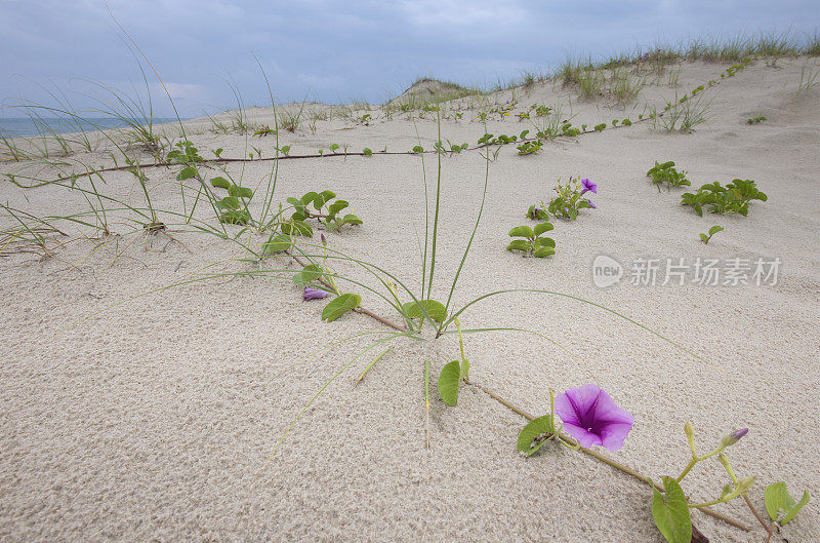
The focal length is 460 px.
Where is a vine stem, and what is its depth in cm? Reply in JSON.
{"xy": [575, 442], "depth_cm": 36.3}
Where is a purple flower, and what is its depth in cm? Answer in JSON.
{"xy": [593, 417], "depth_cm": 35.1}
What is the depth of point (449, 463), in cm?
34.7
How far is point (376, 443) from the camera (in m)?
0.358
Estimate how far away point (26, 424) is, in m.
0.354
